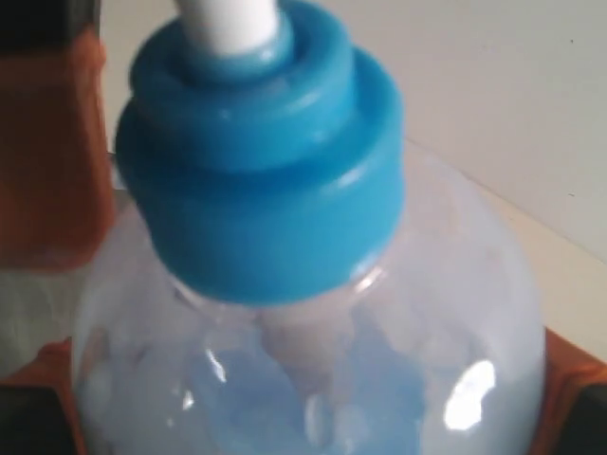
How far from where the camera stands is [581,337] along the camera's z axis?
38.6cm

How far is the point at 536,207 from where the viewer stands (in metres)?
0.511

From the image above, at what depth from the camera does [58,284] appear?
0.837 ft

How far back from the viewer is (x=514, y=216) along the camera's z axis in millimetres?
496

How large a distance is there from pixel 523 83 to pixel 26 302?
1.489 ft

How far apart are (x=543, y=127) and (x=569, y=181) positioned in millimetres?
63

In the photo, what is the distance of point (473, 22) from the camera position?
1.504 feet

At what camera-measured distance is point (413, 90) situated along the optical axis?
1.701 ft

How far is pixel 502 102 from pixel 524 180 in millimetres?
88

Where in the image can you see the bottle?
(312, 360)

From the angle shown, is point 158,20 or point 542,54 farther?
point 158,20

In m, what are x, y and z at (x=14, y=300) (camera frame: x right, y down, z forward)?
(-0.147, 0.046, 0.242)

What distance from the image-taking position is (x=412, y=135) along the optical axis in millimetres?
544

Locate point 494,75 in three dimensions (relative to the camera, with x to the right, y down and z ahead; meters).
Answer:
(0.193, -0.134, 0.472)

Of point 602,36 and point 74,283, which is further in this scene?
point 602,36

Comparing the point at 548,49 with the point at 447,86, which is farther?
the point at 447,86

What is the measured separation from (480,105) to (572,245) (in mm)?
175

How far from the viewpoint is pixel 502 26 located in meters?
0.448
